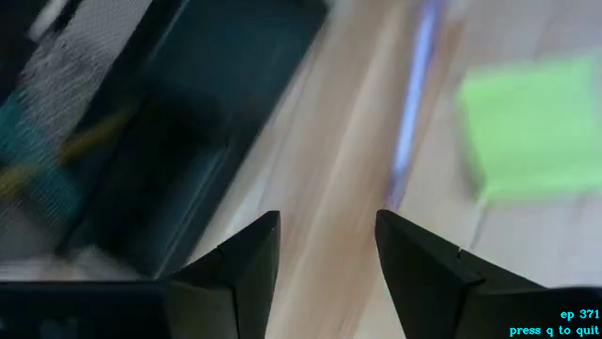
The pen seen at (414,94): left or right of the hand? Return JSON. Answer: {"estimate": "right"}
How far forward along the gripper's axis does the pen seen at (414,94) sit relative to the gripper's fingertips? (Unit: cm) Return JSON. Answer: {"estimate_cm": 8.9}
